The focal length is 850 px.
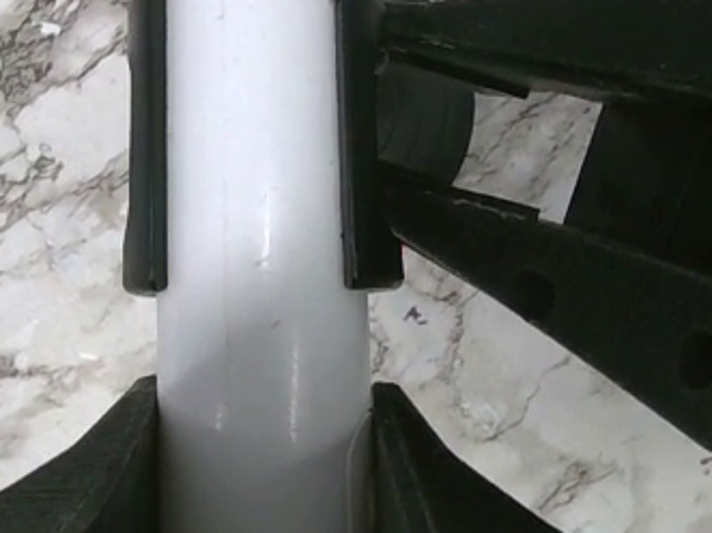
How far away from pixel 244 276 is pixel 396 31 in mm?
66

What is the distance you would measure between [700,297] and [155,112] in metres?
0.080

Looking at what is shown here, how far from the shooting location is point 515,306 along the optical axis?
0.141 m

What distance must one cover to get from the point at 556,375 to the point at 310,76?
0.870 ft

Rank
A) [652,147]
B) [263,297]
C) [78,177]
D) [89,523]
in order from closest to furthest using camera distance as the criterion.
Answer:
1. [89,523]
2. [263,297]
3. [652,147]
4. [78,177]

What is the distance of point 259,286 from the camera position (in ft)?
0.378

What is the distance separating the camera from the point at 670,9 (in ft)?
0.414

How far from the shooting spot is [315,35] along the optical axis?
0.122 metres

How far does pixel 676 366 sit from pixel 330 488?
5.0 cm

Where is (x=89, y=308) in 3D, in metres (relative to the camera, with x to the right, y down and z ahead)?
(-0.116, 0.018, 0.360)

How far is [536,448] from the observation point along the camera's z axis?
361mm

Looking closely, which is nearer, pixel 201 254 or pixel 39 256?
pixel 201 254

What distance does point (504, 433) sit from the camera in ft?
1.185

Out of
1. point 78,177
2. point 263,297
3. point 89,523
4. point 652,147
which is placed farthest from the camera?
point 78,177

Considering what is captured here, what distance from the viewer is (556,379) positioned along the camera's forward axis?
35.9 cm

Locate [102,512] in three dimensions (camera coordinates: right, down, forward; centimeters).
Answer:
(-2.7, 2.6, 8.7)

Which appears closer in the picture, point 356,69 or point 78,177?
point 356,69

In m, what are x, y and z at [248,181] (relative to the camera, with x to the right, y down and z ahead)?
(-0.015, -0.012, 0.116)

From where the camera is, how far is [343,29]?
0.124m

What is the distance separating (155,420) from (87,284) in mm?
251

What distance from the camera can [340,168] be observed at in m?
0.122

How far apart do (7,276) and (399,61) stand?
0.830ft

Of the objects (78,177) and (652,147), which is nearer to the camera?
(652,147)
